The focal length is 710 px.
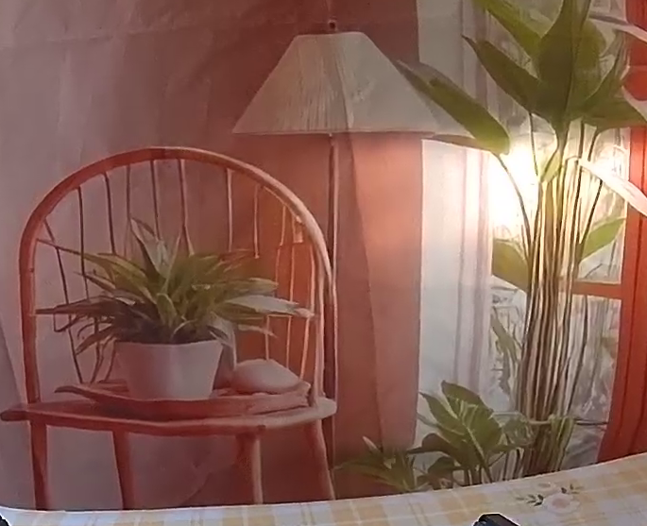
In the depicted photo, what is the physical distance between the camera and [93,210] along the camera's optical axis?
0.853 m

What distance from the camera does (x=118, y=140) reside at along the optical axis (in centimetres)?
83.1

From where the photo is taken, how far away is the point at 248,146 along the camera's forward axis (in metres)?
0.843

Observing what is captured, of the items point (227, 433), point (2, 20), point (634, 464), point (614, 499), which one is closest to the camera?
point (614, 499)

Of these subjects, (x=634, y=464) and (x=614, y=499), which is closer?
(x=614, y=499)

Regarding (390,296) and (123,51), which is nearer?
(123,51)

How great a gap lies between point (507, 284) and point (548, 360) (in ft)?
0.409

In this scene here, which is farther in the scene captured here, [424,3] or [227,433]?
[227,433]

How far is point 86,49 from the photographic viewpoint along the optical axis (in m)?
0.799

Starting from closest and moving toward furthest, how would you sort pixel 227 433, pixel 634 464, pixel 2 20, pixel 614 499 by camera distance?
pixel 614 499 < pixel 634 464 < pixel 2 20 < pixel 227 433

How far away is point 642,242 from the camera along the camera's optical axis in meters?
0.893

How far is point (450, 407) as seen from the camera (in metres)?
0.952

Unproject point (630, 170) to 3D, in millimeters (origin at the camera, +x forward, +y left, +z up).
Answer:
(868, -405, 130)

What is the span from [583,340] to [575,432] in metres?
0.138

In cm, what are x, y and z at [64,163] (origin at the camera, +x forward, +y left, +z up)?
(83.4, 31.7, 12.9)

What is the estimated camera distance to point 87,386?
919mm

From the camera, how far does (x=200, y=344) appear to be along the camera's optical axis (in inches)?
35.84

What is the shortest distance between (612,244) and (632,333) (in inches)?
5.22

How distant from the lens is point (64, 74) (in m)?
0.806

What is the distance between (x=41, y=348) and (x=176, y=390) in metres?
0.194

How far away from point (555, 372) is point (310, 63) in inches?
20.43

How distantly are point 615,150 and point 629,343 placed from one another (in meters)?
0.266

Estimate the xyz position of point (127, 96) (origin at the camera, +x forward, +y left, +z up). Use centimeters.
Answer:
(81.8, 23.1, 20.5)
